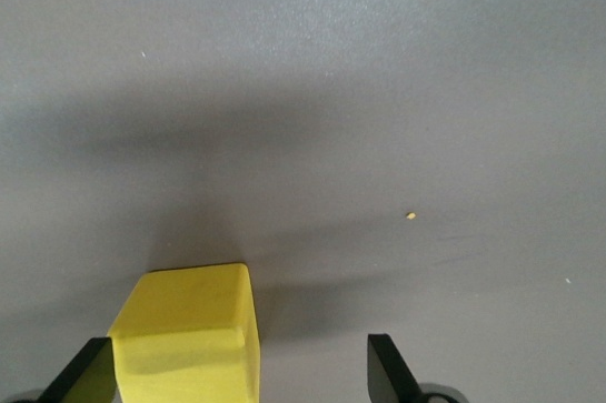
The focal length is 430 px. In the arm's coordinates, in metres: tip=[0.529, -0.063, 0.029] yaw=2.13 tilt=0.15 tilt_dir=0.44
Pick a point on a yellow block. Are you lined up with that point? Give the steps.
Yellow block: at (195, 352)
Going straight down, the gripper lands at: (241, 343)
Gap right in the picture ≈ -0.016 m
Gap up in the picture ≈ 0.004 m
Picture right, in the arm's axes = (cos(yaw), sin(yaw)) = (cos(2.13), sin(2.13)) = (-0.531, 0.848)
Picture up, in the arm's axes = (-sin(yaw), cos(yaw)) = (-0.848, -0.531)
Move = gap right · picture right + gap up · picture up = -0.016 · (-0.531, 0.848) + 0.004 · (-0.848, -0.531) = (0.005, -0.016) m
Target = tip + move = (0.529, -0.063) + (0.005, -0.016) = (0.534, -0.079) m
Distance to move = √(0.005² + (-0.016)²) = 0.017 m
Lined up (within 0.02 m)? 0.017 < 0.02, so yes
